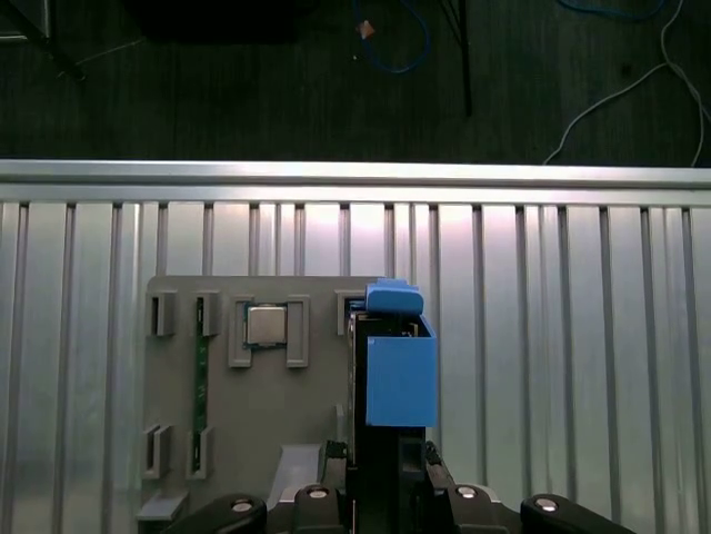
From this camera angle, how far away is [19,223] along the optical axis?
374 millimetres

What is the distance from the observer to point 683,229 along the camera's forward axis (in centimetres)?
40.5

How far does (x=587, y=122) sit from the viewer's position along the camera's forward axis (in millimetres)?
1276

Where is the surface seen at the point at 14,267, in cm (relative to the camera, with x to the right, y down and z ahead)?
(-29.0, -0.4, 37.0)

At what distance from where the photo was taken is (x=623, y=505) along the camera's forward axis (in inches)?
14.88

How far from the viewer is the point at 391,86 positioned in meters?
1.253

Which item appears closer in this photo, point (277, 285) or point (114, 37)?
point (277, 285)

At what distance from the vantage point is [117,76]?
122.4 cm

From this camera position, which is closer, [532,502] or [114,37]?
[532,502]

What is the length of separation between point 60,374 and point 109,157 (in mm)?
1023

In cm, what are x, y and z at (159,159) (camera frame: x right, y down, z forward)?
(-54.2, -31.1, 120.7)

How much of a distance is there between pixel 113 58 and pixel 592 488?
1464mm

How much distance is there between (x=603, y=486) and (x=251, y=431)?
308mm

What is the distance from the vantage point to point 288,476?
303 millimetres

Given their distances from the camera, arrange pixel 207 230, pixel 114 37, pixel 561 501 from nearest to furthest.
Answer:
pixel 561 501 → pixel 207 230 → pixel 114 37

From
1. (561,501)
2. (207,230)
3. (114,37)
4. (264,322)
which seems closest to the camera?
(561,501)

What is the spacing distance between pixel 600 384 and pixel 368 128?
3.300ft

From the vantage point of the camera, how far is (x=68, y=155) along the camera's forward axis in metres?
1.198

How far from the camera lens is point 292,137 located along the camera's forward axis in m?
1.226

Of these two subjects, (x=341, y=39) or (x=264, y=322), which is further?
(x=341, y=39)

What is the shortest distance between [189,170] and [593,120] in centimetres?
128.1

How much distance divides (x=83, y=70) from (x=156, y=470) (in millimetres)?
1293

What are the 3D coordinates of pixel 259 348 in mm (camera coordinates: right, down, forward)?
(-80, 64, 367)
